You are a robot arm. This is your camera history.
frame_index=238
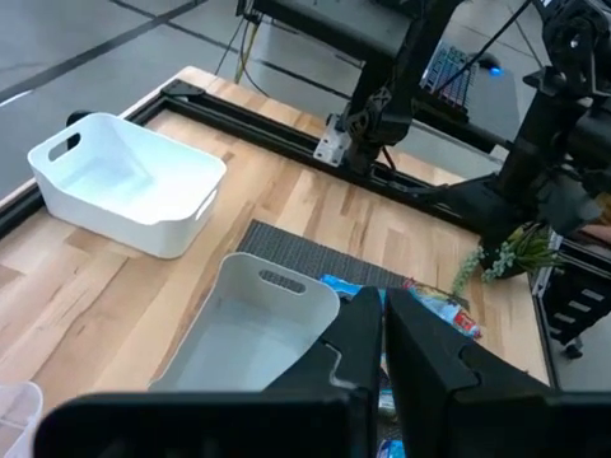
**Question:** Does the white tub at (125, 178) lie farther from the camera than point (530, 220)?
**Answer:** yes

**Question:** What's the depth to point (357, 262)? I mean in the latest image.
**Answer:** 82.2 cm

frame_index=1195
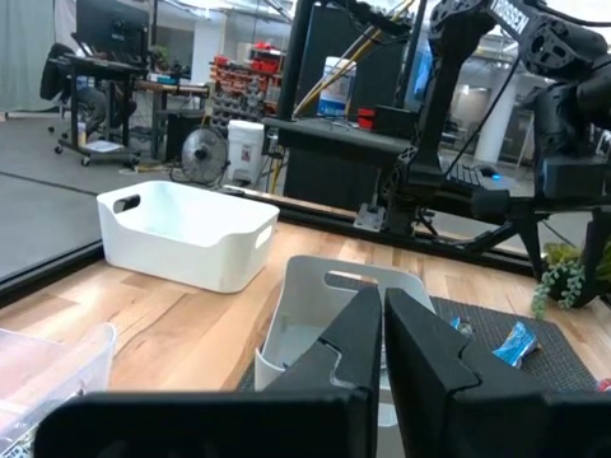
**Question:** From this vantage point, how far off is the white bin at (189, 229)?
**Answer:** 79.9 cm

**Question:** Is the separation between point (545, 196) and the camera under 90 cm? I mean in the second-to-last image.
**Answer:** yes

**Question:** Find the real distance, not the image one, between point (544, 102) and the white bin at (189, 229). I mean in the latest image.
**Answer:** 62.4 cm

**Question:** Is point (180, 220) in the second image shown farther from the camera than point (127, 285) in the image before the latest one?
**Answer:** yes

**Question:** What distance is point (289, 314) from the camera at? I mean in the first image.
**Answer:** 65.2 cm

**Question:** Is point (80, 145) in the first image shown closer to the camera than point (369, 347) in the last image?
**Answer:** no

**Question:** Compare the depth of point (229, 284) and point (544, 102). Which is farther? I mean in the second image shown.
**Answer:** point (229, 284)

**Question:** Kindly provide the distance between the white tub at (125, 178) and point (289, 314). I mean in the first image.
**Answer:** 41.7 cm

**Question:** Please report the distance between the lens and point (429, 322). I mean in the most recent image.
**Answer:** 8.0 cm

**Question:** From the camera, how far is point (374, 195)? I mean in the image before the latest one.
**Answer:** 100.8 cm

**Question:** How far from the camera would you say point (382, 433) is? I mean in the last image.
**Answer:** 26.3 cm

